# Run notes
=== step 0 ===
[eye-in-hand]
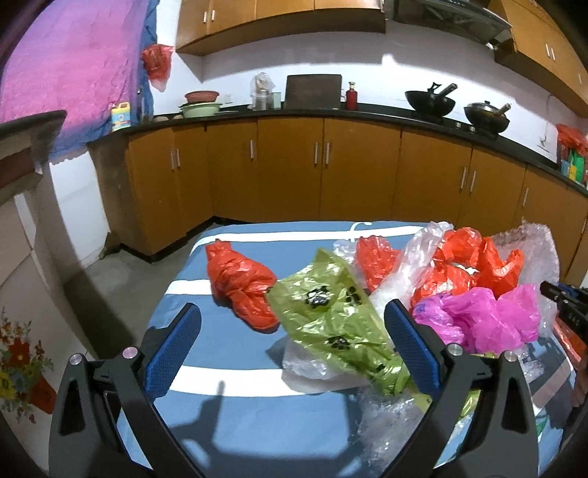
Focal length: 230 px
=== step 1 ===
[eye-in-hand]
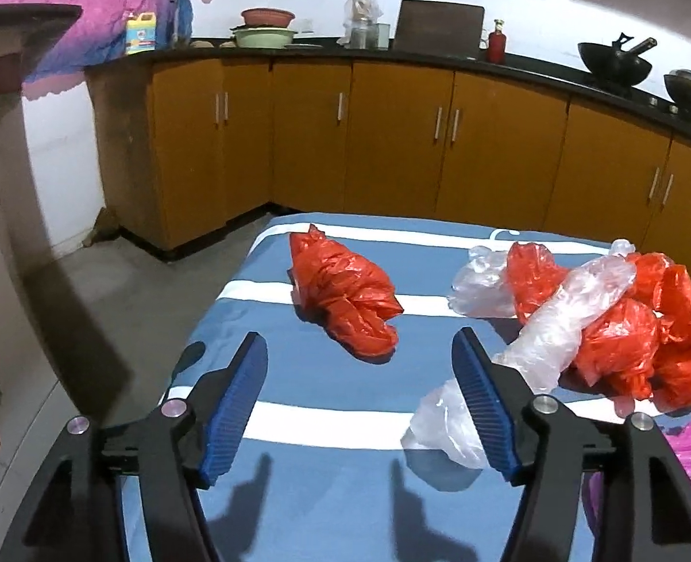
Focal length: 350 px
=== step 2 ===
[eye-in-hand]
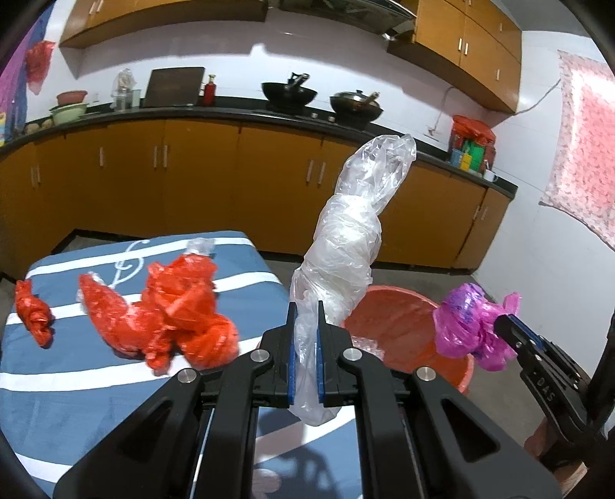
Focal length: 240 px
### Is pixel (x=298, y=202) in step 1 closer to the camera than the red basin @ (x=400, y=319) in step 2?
No.

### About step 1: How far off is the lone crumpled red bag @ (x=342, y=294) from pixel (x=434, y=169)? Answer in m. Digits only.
1.019

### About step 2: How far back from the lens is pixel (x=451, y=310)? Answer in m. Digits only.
0.171

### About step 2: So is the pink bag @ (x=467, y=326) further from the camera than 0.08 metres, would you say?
Yes.

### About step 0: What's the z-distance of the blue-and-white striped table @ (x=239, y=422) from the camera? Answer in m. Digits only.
0.134

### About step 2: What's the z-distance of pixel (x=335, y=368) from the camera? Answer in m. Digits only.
0.075

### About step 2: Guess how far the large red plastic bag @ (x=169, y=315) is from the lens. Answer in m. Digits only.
0.196

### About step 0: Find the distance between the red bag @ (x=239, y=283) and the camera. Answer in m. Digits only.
0.229

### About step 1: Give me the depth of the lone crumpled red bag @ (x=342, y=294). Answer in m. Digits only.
0.263

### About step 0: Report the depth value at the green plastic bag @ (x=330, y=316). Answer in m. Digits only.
0.145

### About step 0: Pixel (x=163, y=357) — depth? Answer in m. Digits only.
0.067

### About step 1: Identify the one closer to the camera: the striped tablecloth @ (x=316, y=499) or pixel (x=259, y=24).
striped tablecloth @ (x=316, y=499)

